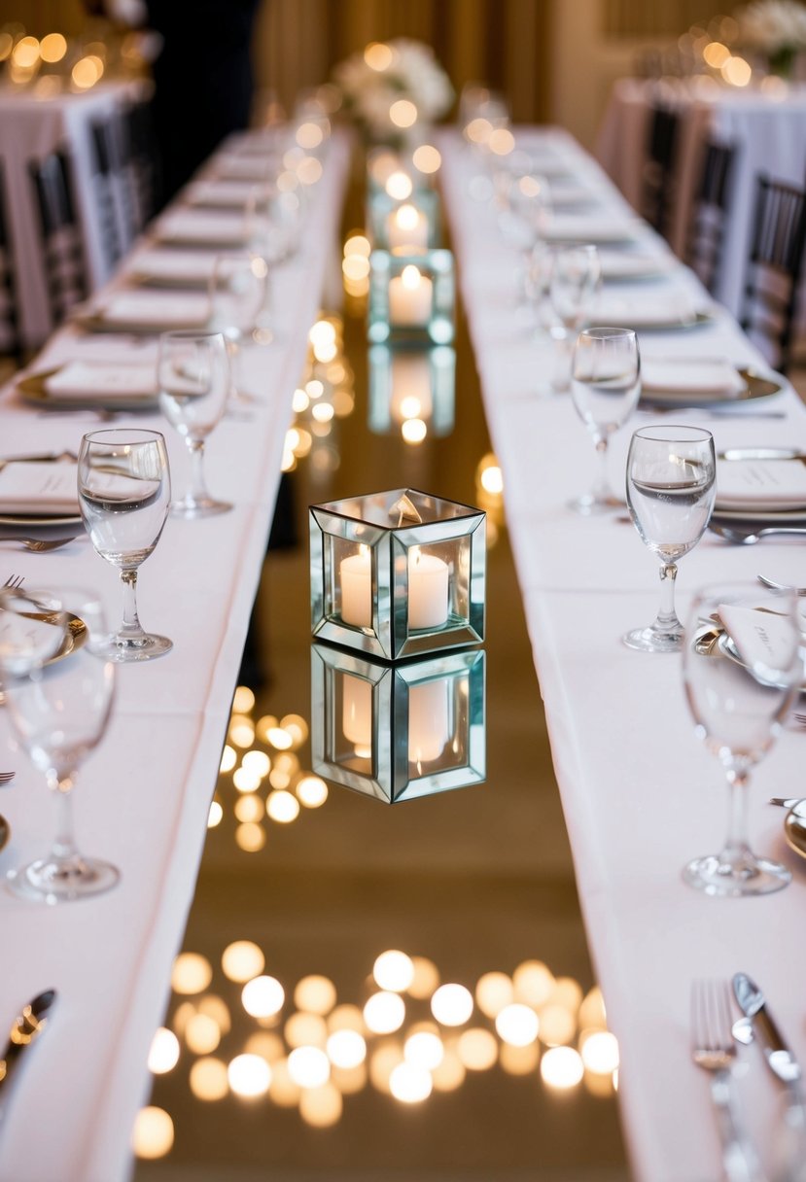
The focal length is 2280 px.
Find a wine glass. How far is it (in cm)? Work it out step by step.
Location: (740, 711)
Endpoints: (733, 895), (747, 583)
Size in the image = sqrt((747 - 733)**2 + (895 - 583)**2) = 312 px
Actual size ~ 19.1 cm
Distance = focal length * actual size / size in the image = 2280 * 19.1 / 312 = 139.6 cm
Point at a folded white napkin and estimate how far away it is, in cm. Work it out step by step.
Location: (157, 308)
Endpoints: (99, 308), (209, 310)
Size in the image = sqrt((209 - 99)**2 + (310 - 308)**2) = 110 px
Actual size ~ 14.8 cm
Distance = focal length * actual size / size in the image = 2280 * 14.8 / 110 = 306.8 cm
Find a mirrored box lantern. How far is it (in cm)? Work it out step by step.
Location: (398, 573)
Endpoints: (312, 564), (484, 580)
Size in the image = sqrt((484 - 312)**2 + (580 - 564)**2) = 173 px
Actual size ~ 13.3 cm
Distance = focal length * actual size / size in the image = 2280 * 13.3 / 173 = 175.3 cm
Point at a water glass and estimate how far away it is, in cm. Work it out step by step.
Location: (669, 513)
Endpoints: (659, 650), (674, 426)
Size in the image = sqrt((674 - 659)**2 + (650 - 426)**2) = 225 px
Actual size ~ 17.3 cm
Distance = focal length * actual size / size in the image = 2280 * 17.3 / 225 = 175.3 cm
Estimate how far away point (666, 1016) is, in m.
1.336
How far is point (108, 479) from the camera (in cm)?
171.2
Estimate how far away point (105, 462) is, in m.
1.713
